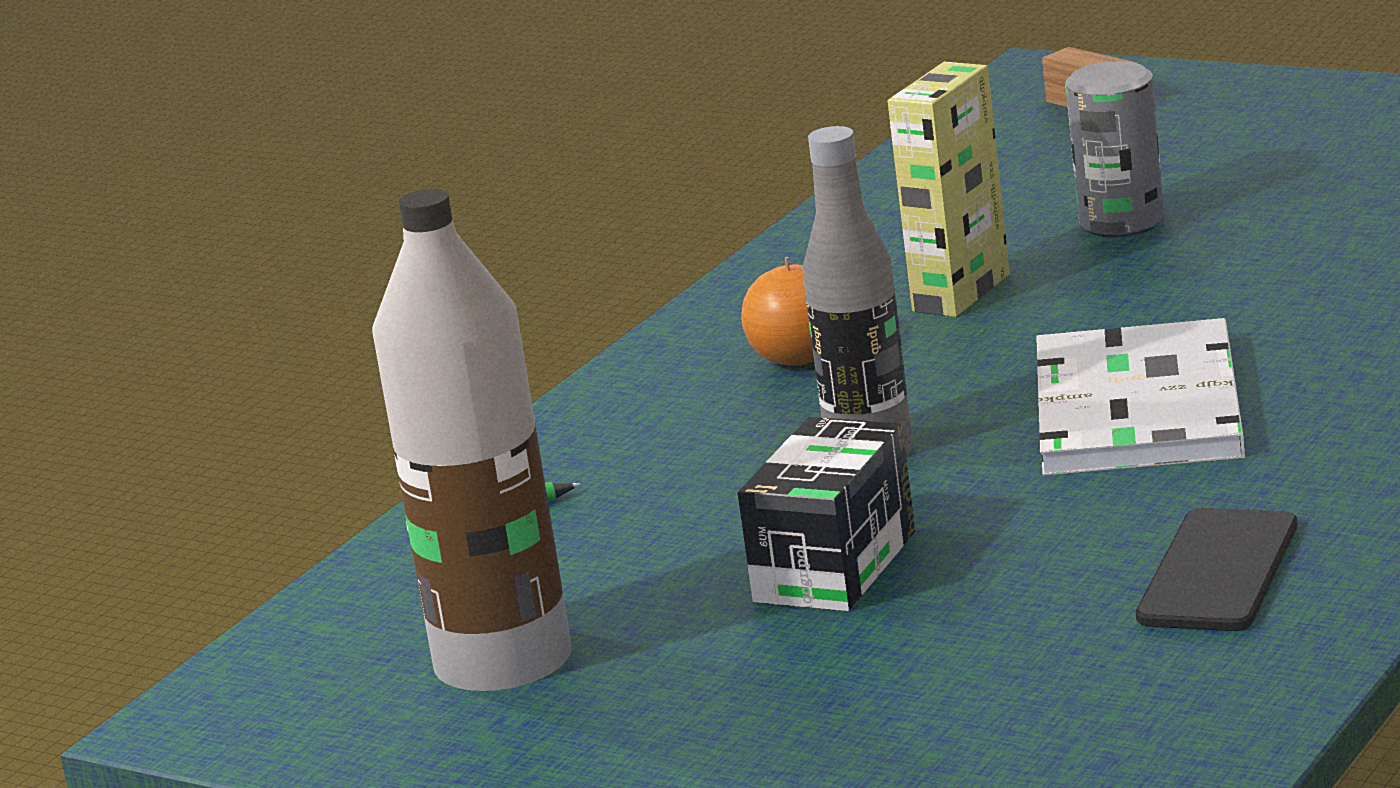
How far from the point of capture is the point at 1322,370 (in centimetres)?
256.0

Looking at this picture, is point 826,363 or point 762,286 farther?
point 762,286

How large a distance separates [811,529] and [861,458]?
0.063 meters

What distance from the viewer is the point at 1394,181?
112.67 inches

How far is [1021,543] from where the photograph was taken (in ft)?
7.803

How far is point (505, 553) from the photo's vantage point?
2.255 metres

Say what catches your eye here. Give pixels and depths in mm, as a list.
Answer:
- book [1137,397]: 2518 mm

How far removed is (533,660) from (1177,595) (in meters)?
0.399

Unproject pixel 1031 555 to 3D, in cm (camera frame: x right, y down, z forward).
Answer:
(21.2, 10.3, 236.1)

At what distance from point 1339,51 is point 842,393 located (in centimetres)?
275.2

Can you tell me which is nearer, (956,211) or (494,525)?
(494,525)

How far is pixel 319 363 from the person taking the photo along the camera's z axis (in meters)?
4.544

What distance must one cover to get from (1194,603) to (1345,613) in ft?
0.298

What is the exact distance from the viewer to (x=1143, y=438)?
8.062 feet

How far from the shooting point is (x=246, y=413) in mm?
4431

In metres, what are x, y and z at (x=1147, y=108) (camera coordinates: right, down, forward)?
(0.339, -0.216, 2.797)

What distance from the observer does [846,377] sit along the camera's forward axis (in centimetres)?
248.8

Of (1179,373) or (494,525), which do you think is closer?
(494,525)
